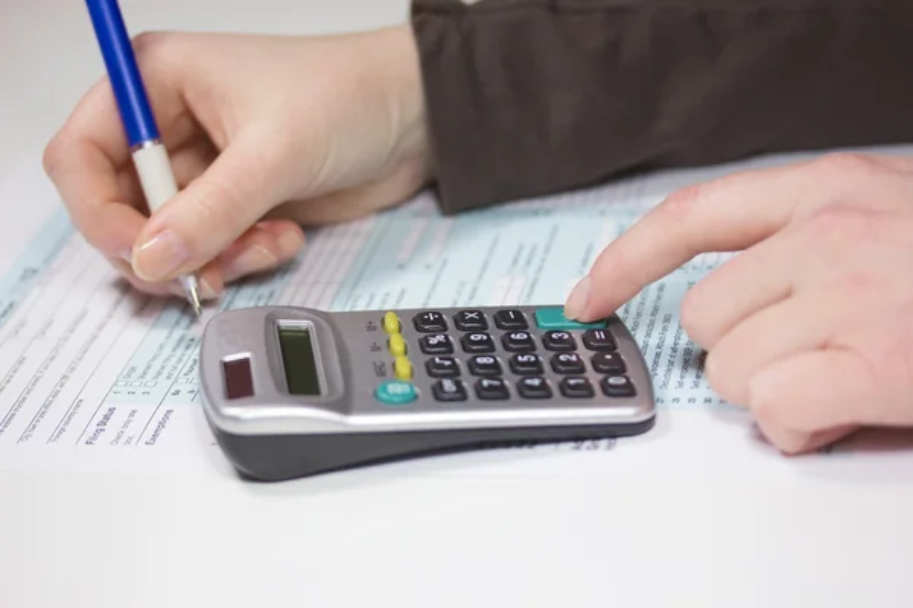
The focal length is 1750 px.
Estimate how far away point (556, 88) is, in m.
0.585
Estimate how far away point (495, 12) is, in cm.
58.9
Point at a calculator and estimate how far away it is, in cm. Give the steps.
Pixel: (414, 383)
Opposite edges: (204, 392), (647, 374)
Apparent size = √((647 - 204)² + (392 - 374)²) = 443 px
Physical size ≈ 11.5 cm
Distance from the camera = focal length · physical size / apparent size = 1750 · 11.5 / 443 = 45.4 cm
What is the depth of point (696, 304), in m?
0.461
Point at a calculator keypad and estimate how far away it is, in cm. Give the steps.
Pixel: (510, 356)
Opposite edges: (388, 344), (626, 368)
Apparent size = √((626 - 388)² + (368 - 344)²) = 239 px
Physical size ≈ 6.3 cm
Distance from the camera = focal length · physical size / apparent size = 1750 · 6.3 / 239 = 46.1 cm
